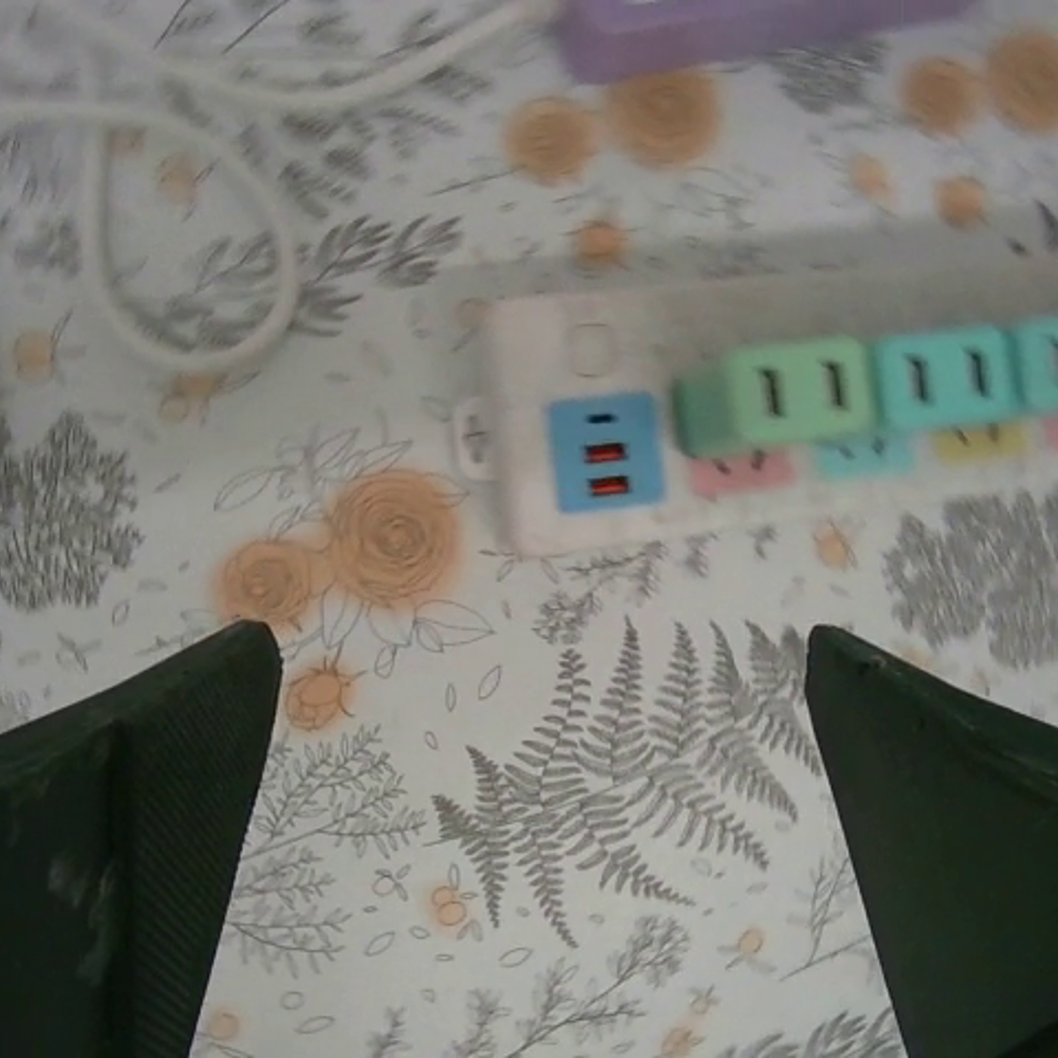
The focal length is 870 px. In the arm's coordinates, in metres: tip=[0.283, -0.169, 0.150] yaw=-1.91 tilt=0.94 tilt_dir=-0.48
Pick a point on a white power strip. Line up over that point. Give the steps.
White power strip: pixel (556, 347)
Going straight down, the gripper lands at: (465, 613)
Gap right in the picture ≈ 0.024 m
Gap up in the picture ≈ 0.080 m
Picture right, in the arm's axes = (cos(yaw), sin(yaw)) = (cos(-1.91), sin(-1.91)) = (-0.333, -0.943)
Picture up, in the arm's axes = (-sin(yaw), cos(yaw)) = (0.943, -0.333)
Move = gap right × picture right + gap up × picture up = 0.024 × (-0.333, -0.943) + 0.080 × (0.943, -0.333) = (0.067, -0.049) m
Goal = tip + move = (0.283, -0.169) + (0.067, -0.049) = (0.350, -0.218) m
Distance to move = √(0.067² + (-0.049)²) = 0.083 m
Lined up already (within 0.02 m)? 0.083 ≥ 0.02, so no
